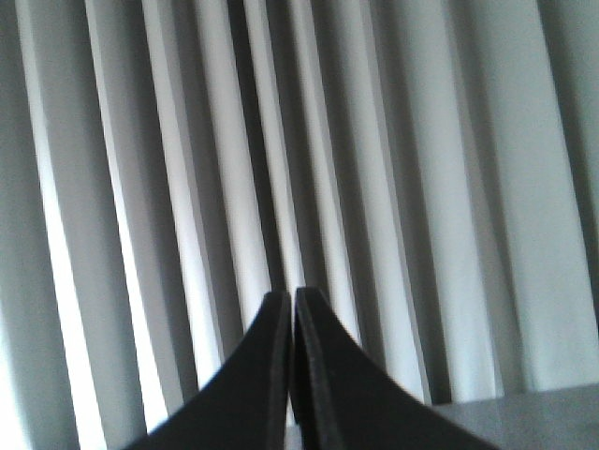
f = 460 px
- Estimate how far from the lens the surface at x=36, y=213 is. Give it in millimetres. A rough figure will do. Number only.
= 802
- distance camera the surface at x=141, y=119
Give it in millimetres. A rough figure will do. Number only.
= 801
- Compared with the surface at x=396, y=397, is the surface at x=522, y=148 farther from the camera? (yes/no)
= yes
